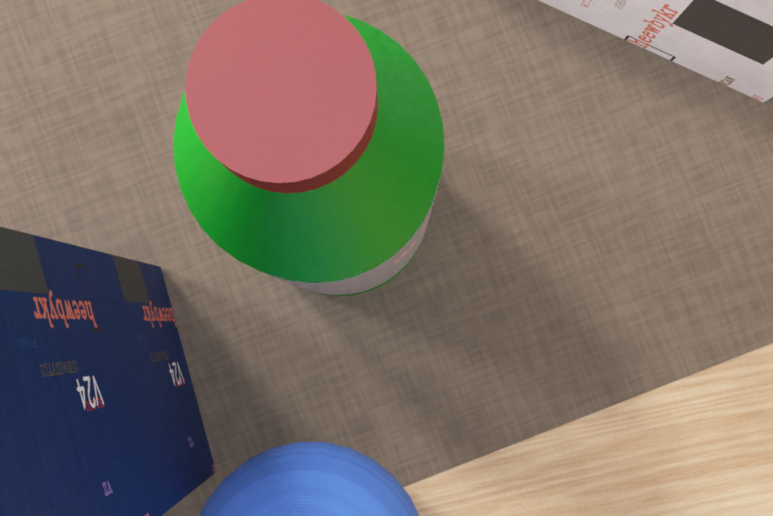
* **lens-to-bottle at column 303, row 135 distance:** 167 mm
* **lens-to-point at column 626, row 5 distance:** 312 mm
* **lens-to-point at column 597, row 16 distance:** 331 mm
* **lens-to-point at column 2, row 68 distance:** 342 mm
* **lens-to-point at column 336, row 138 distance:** 167 mm
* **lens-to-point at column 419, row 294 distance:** 336 mm
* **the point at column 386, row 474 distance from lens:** 295 mm
